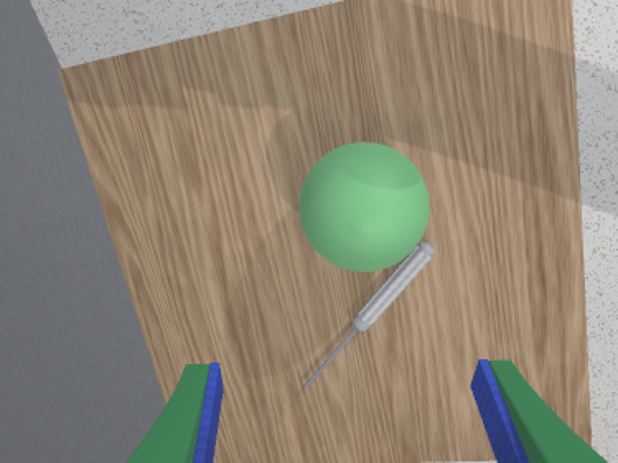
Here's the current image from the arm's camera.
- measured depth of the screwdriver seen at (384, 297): 30.9 centimeters.
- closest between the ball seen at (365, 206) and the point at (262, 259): The ball seen at (365, 206).
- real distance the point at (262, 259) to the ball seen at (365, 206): 12.0 centimeters.
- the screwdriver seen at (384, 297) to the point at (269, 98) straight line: 14.8 centimeters.
